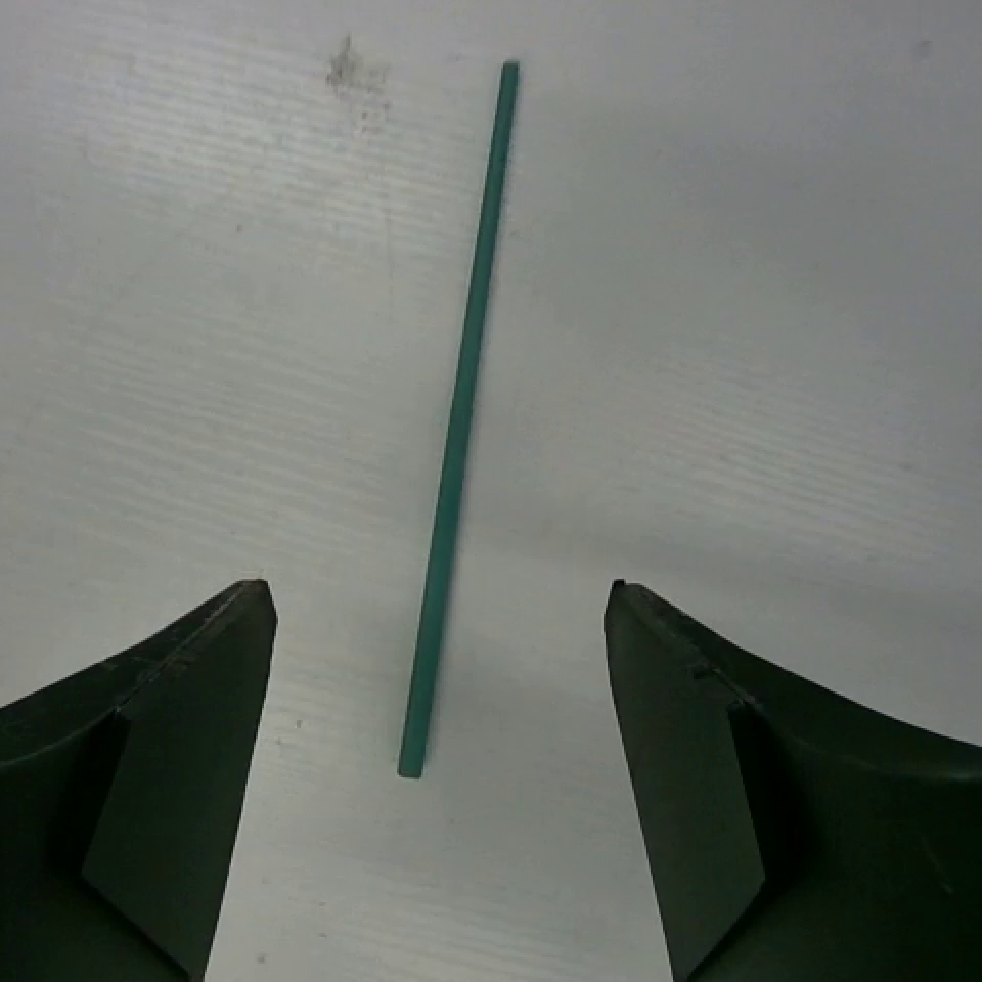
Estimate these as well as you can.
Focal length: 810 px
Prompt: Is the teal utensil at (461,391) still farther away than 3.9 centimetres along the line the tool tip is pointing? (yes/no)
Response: Yes.

